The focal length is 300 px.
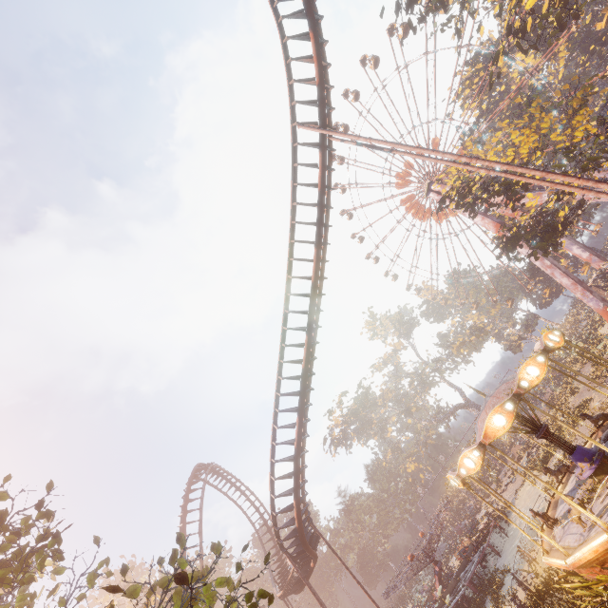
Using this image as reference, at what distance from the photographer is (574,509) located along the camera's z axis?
9.83 meters

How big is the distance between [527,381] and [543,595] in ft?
34.6

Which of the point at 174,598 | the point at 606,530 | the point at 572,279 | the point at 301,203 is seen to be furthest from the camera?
the point at 572,279

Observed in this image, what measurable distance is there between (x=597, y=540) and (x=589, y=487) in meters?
3.67

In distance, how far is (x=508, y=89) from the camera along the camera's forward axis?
58625 millimetres

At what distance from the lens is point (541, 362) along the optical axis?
10.5 meters

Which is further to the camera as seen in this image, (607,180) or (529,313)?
(529,313)

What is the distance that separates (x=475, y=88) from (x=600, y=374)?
195ft

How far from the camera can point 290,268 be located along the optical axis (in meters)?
15.4

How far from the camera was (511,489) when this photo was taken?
98.6 ft

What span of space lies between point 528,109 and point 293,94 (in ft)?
67.0

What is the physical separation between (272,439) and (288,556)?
7.43m

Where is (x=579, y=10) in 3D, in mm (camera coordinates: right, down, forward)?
(21915, -23273, 24141)

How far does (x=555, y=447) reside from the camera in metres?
23.7

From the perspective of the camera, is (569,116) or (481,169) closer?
(481,169)

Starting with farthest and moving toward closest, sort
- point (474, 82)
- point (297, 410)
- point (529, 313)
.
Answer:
point (529, 313), point (474, 82), point (297, 410)

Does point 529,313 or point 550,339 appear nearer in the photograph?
point 550,339

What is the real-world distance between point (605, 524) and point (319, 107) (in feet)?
58.6

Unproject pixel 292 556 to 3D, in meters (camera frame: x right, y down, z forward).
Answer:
(-0.75, 15.88, 19.14)

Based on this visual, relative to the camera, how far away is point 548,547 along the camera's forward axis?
1049 centimetres

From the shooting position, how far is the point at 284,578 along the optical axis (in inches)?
1147

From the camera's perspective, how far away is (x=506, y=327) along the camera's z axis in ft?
244

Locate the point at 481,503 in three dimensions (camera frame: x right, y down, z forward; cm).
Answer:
(2391, 2699, 4103)
